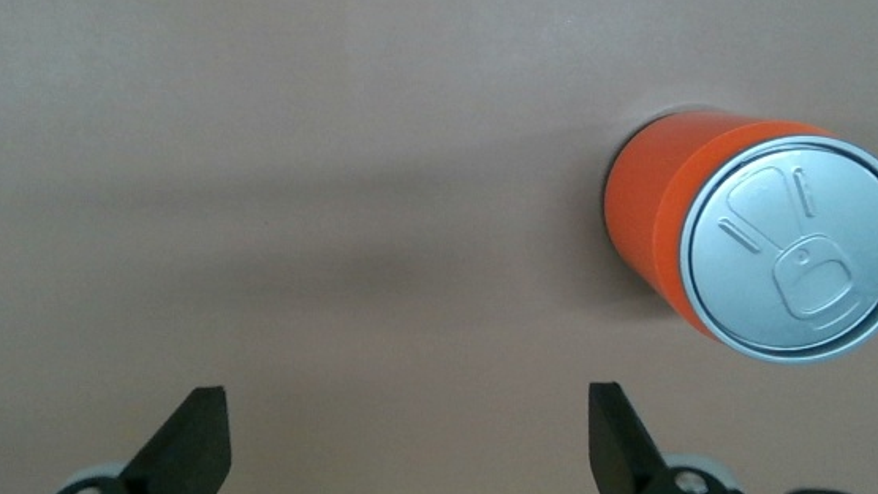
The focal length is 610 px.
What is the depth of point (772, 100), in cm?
61.7
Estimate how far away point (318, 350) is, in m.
0.67
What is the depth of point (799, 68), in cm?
61.1
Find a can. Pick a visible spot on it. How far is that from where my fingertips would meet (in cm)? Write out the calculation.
Where the fingertips would meet: pixel (409, 393), depth ≈ 16.4 cm
Can: pixel (771, 230), depth ≈ 42.8 cm
Ahead = object depth − fingertip depth = 42.8 − 16.4 = 26.4 cm
Right of the fingertips ≈ 23.6 cm
Down from the fingertips ≈ -1.8 cm
Distance = √(ahead² + right² + down²) = √(26.4² + 23.6² + (-1.8)²) = 35.5 cm
